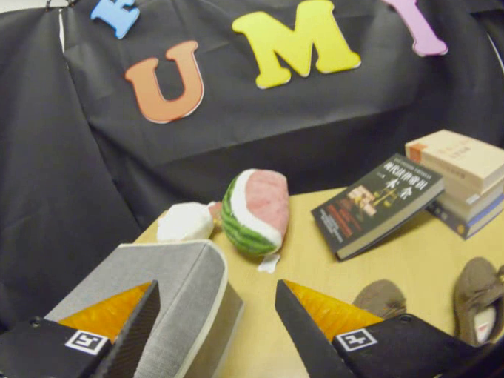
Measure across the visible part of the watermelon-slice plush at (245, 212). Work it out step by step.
Actual span ≈ 14.3 cm
Edge pixels: (220, 212), (288, 212)
Apparent span = 288 - 220 = 68 px
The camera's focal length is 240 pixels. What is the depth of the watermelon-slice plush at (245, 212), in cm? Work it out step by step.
Depth = focal length · actual span / apparent span = 240 · 14.3 / 68 = 50.5 cm
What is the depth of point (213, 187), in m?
0.895
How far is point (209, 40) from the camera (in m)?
0.711
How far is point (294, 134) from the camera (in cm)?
72.4
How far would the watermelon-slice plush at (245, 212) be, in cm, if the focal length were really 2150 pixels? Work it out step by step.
Depth = focal length · actual span / apparent span = 2150 · 14.3 / 68 = 452.1 cm
